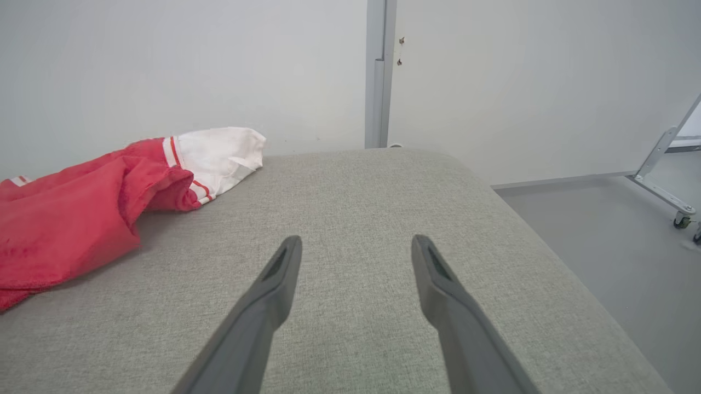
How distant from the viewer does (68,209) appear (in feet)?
0.624

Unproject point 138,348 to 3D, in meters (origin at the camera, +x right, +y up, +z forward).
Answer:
(-0.142, -0.105, 0.177)

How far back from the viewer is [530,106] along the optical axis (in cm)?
69.8

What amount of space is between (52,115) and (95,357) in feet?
1.631

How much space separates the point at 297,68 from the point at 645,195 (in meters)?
1.371

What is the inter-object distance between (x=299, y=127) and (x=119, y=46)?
0.310 metres

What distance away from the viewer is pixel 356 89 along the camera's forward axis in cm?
53.2

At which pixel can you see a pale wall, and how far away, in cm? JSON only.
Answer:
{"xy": [164, 66], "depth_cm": 43.9}

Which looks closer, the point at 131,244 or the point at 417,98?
the point at 131,244

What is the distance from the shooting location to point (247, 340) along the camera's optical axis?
0.065 metres

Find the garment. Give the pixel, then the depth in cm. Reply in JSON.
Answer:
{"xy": [71, 219], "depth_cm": 18.9}

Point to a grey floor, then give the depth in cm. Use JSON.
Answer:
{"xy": [602, 229], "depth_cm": 87.7}

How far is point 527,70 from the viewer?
2.083ft

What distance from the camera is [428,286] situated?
83mm

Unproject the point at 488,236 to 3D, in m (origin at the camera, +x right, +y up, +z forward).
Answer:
(0.140, -0.042, 0.270)

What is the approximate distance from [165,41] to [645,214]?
1.484m

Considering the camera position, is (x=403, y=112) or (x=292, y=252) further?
(x=403, y=112)

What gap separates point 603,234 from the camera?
2.829ft

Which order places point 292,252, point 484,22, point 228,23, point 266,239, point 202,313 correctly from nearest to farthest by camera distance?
point 292,252 → point 202,313 → point 266,239 → point 228,23 → point 484,22

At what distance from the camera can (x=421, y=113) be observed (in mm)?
643
